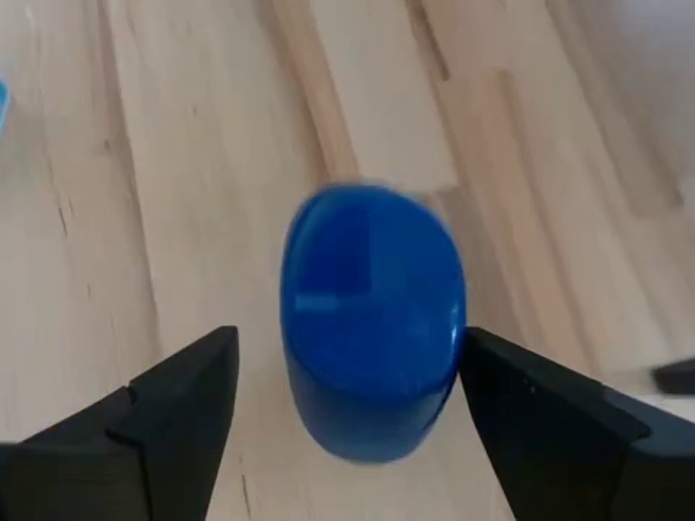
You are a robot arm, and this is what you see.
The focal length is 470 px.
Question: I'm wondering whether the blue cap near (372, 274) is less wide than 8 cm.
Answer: yes

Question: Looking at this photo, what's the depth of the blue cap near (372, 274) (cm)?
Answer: I'd say 9.7 cm.

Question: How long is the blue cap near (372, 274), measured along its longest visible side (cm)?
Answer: Somewhere around 6.5 cm.

